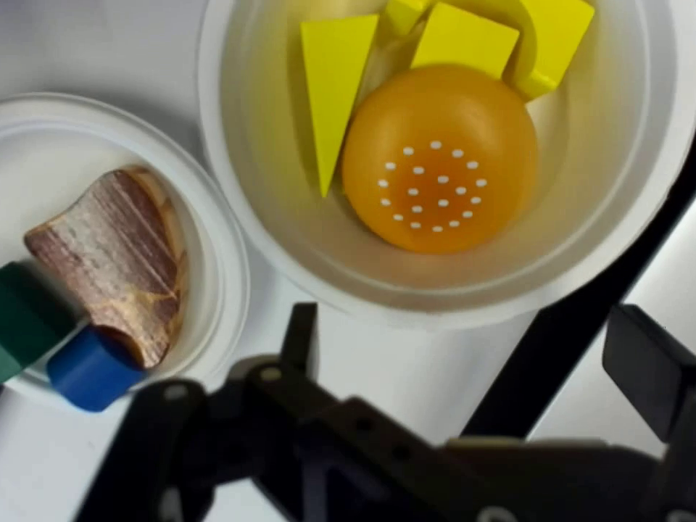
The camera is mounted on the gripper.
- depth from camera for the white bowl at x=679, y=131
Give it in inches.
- 7.0 inches
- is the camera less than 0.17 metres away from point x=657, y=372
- Yes
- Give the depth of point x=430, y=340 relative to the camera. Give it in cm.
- 26.0 centimetres
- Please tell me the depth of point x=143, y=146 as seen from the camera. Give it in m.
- 0.213 metres
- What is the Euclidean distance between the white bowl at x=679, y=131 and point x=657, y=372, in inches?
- 3.7 inches
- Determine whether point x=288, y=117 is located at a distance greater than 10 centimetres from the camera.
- Yes
